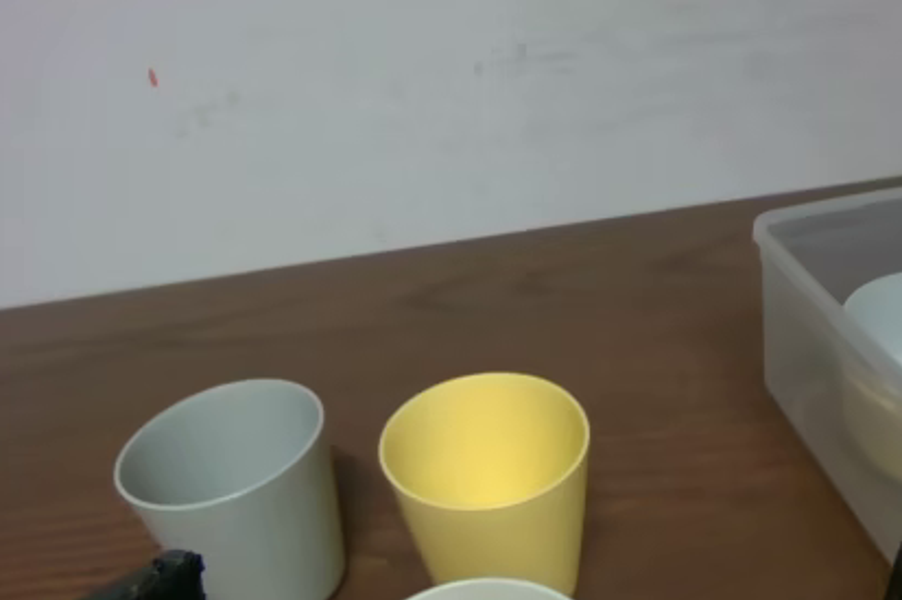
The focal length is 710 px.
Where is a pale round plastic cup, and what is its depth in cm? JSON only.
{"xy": [223, 470], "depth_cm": 30.6}
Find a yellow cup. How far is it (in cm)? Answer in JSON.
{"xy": [485, 439], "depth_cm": 29.9}
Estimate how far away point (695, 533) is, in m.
0.316
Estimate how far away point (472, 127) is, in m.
0.547
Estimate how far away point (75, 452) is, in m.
0.408
